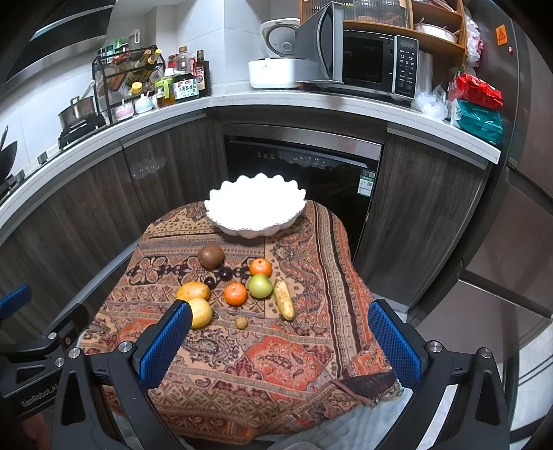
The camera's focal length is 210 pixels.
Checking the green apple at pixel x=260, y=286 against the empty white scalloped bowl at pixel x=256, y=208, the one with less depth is the green apple.
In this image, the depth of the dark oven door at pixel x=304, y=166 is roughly 68.1 cm.
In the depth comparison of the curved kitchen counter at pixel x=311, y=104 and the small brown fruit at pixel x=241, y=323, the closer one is the small brown fruit.
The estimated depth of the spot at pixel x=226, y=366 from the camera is 31.0 cm.
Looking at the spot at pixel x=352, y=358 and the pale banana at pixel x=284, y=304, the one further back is the pale banana at pixel x=284, y=304.
